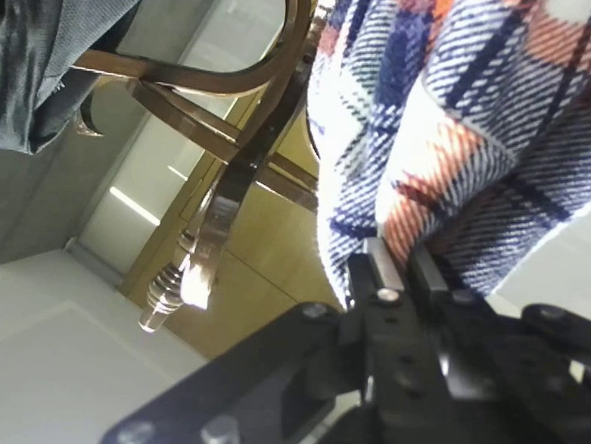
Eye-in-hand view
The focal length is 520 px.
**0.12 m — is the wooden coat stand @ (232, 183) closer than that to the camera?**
No.

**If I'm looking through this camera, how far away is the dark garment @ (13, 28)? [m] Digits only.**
0.356

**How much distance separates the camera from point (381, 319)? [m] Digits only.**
0.115

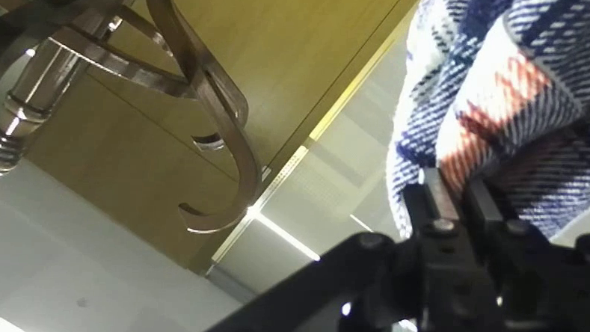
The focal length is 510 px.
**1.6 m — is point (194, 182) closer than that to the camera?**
No.

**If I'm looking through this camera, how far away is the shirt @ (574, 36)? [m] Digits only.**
0.125

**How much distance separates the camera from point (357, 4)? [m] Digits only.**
2.297

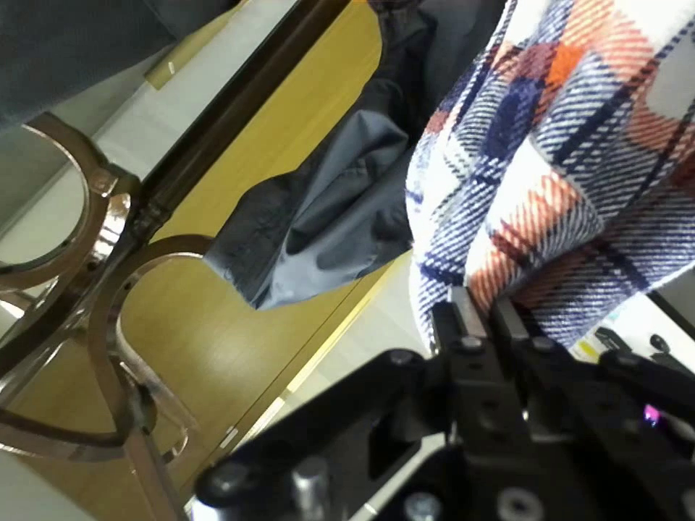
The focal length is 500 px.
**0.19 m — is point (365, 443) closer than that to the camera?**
Yes.

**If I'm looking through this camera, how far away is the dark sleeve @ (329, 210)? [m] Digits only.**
0.361

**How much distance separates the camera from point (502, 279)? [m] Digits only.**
0.147

